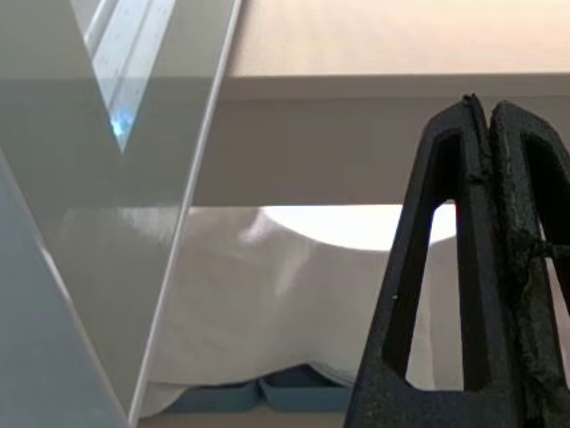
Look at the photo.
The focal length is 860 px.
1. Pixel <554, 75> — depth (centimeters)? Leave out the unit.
40.1
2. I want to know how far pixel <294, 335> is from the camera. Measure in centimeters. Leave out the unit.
74.6
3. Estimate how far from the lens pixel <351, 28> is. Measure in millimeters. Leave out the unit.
440
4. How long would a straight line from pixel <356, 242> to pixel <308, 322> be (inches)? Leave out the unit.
4.0
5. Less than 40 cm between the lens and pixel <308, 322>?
No
